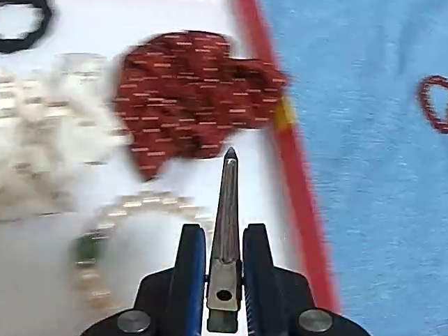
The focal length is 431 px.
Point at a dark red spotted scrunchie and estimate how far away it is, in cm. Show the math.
Location: (194, 98)
Opposite edges: (119, 119), (276, 65)
Size in the image = sqrt((276 - 119)^2 + (119 - 65)^2) = 166 px
Real size ≈ 8.7 cm
Depth = focal length * real size / size in the image = 431 * 8.7 / 166 = 22.6 cm
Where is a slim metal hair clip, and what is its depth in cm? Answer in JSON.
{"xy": [226, 218], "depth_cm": 12.0}
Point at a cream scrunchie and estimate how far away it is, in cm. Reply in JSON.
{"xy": [19, 147], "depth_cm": 16.7}
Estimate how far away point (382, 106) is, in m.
0.300
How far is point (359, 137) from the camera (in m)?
0.278
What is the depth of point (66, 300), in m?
0.170
